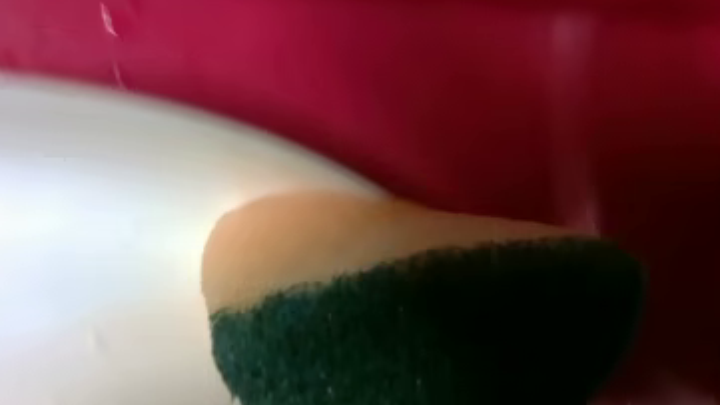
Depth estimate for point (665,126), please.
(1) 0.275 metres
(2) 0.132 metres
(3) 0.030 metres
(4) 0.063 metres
2
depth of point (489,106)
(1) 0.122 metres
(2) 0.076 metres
1
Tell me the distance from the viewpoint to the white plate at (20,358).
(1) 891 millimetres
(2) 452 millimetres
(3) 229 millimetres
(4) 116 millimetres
4
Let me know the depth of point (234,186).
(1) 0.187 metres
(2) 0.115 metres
2
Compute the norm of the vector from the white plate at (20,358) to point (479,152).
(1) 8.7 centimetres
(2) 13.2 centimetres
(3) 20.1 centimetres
1
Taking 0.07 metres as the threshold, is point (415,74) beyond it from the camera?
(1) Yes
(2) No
1
